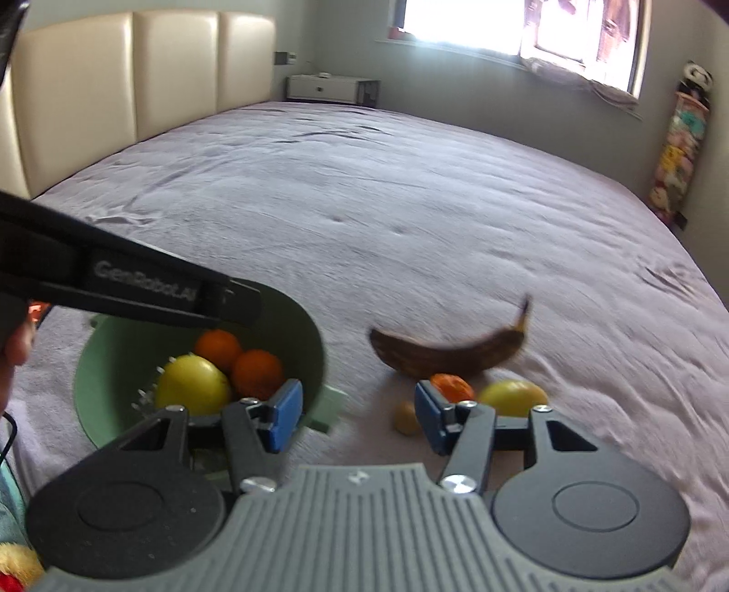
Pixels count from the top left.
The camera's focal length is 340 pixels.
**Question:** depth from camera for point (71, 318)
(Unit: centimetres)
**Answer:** 32.4 centimetres.

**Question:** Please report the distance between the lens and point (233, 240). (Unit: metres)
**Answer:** 0.477 metres.

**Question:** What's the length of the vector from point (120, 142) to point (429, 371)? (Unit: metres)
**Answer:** 1.238 metres.

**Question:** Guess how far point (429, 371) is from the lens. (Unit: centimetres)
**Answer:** 30.7 centimetres.

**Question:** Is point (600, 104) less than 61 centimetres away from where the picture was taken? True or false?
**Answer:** False.

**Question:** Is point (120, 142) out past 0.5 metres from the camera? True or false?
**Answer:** True.

